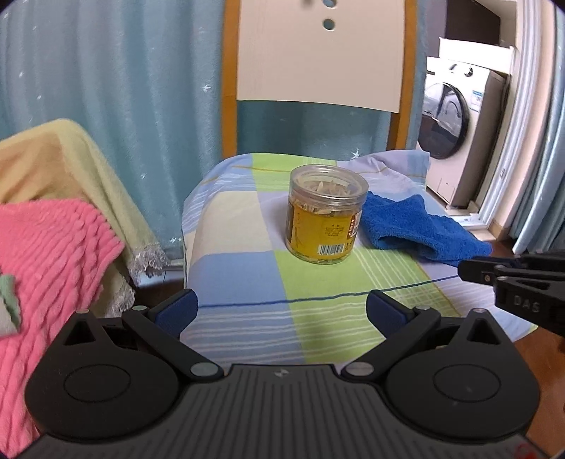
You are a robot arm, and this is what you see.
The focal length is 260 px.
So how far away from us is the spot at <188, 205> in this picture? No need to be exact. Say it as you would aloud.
Four hundred forty-six millimetres
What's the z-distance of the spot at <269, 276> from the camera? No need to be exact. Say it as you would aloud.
Two hundred sixty-two millimetres
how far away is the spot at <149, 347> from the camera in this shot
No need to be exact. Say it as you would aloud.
Sixty-nine millimetres
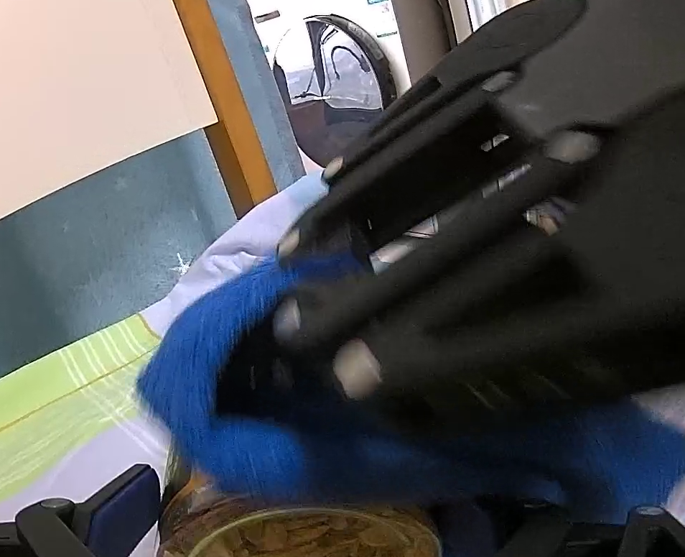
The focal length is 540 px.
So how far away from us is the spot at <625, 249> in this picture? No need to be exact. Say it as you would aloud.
Sixty-six millimetres
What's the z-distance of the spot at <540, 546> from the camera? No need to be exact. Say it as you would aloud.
Eighty millimetres
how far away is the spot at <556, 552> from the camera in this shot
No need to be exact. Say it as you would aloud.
Seventy-nine millimetres
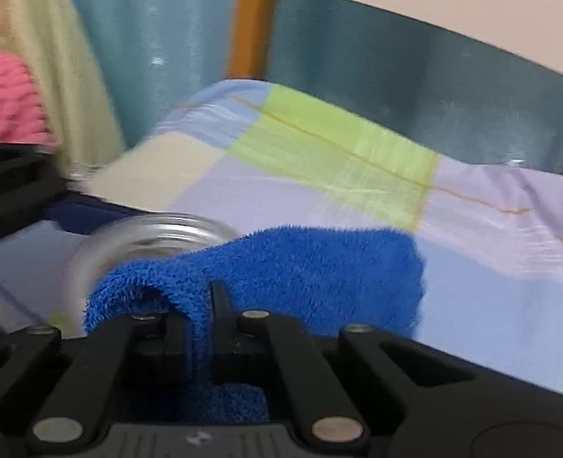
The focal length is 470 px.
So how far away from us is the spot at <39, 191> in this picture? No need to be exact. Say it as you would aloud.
One hundred eighty millimetres
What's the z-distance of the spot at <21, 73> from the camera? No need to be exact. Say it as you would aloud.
Five hundred three millimetres
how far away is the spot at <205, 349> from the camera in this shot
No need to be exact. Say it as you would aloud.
One hundred four millimetres
